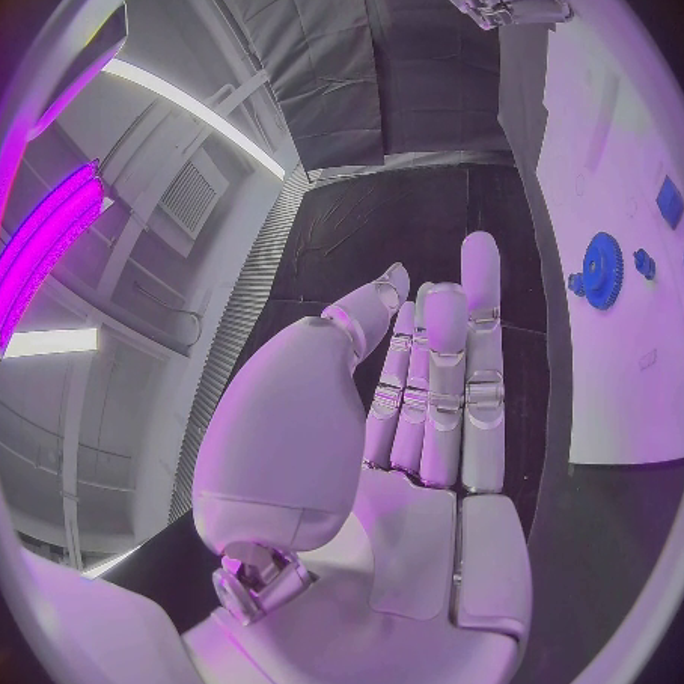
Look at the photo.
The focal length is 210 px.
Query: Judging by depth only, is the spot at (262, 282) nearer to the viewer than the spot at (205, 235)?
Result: Yes
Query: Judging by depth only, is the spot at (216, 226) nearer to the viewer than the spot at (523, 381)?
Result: No
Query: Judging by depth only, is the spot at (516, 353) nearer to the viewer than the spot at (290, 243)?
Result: Yes
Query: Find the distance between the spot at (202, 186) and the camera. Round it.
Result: Roughly 5 ft
